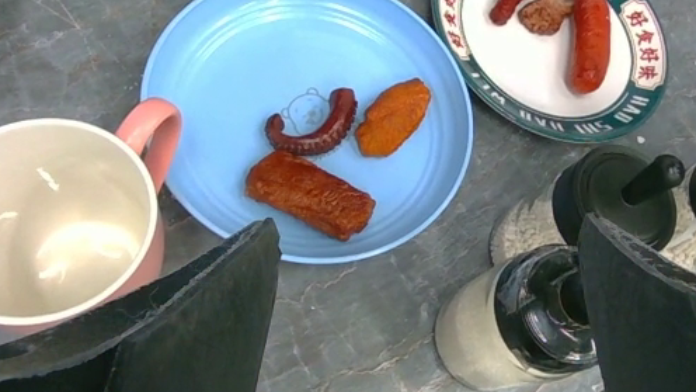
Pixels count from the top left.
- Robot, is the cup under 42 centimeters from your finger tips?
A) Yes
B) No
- A
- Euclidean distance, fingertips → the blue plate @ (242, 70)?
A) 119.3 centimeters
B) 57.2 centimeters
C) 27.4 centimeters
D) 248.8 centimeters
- C
